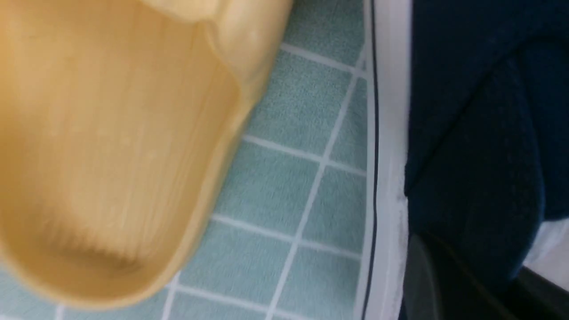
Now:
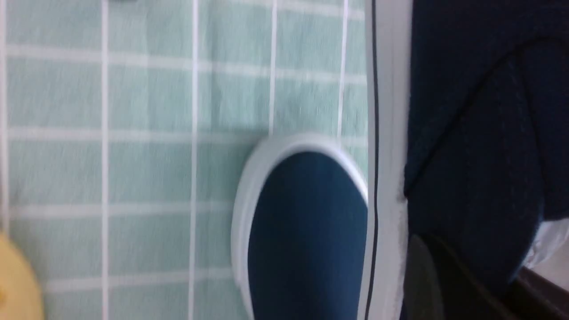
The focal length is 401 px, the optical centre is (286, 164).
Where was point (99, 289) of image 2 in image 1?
out of view
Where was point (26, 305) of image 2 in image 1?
out of view
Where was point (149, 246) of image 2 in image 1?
out of view
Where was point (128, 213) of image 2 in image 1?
out of view
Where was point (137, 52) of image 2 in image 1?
out of view
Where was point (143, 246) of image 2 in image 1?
out of view
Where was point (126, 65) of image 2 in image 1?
out of view
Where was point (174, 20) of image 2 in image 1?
out of view
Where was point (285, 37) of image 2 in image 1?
out of view
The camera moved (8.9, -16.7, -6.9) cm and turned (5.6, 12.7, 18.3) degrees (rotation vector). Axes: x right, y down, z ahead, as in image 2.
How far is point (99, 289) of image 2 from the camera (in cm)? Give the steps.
In image 1: out of view, so can't triangulate
Estimated depth ≈ 22.9 cm
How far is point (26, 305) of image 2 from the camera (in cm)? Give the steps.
In image 1: out of view, so can't triangulate
Estimated depth ≈ 20.5 cm
